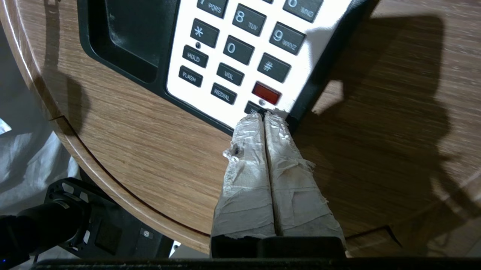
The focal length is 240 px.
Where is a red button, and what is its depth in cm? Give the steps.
Location: (266, 92)
Opposite edges: (254, 87), (278, 99)
Size in the image = √((278 − 254)² + (99 − 87)²) = 27 px
Physical size ≈ 1.4 cm
Distance = focal length × physical size / size in the image = 240 × 1.4 / 27 = 12.4 cm
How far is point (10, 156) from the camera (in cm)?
52.0
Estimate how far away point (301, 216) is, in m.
0.074
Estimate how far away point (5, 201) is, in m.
0.536
